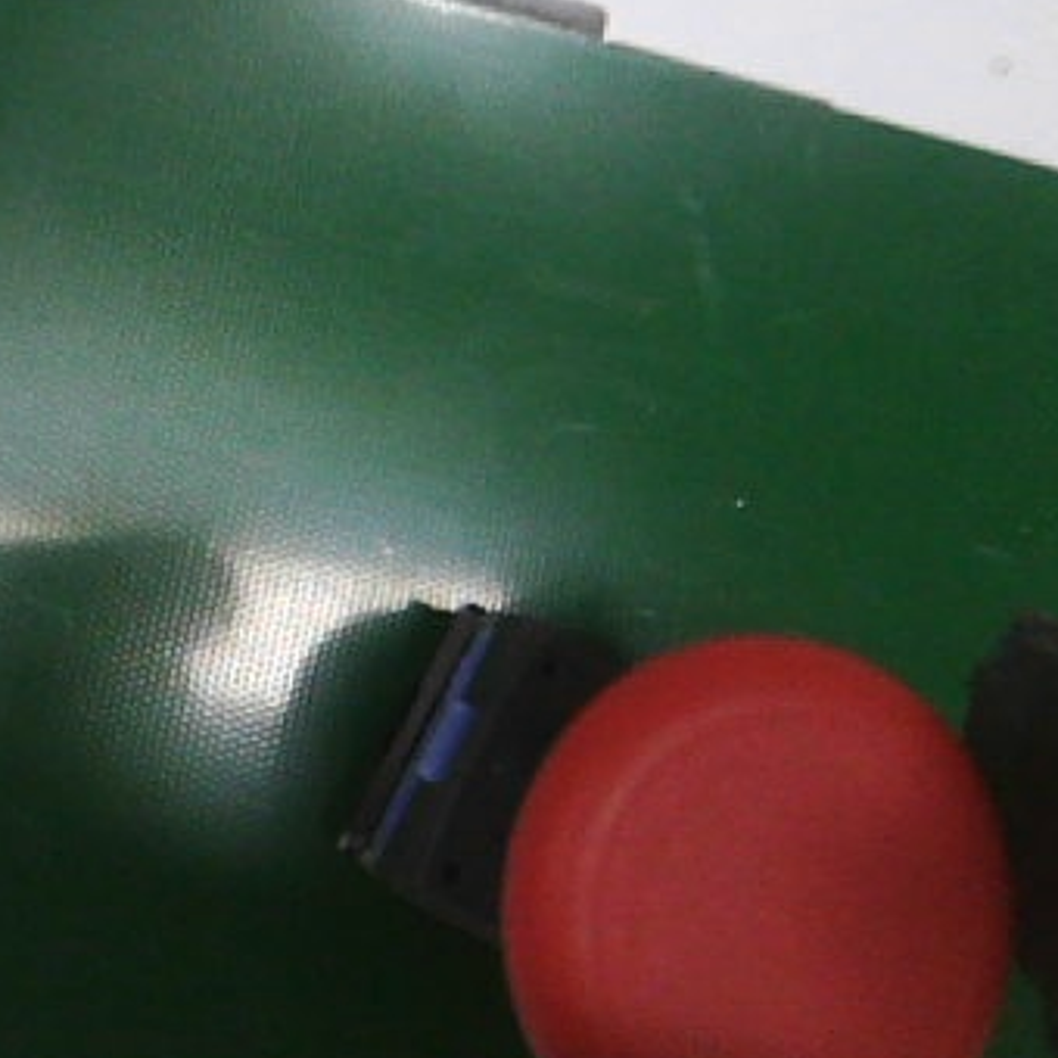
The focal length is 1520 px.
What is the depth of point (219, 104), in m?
0.181
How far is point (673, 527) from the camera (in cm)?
18.7
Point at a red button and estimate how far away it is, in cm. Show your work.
Pixel: (757, 875)
Edge pixels: (505, 916), (1009, 916)
Apparent size = 1009 − 505 = 504 px
Actual size ≈ 3.6 cm
Depth = focal length × actual size ÷ apparent size = 1520 × 3.6 ÷ 504 = 10.9 cm
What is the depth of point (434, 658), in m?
0.177
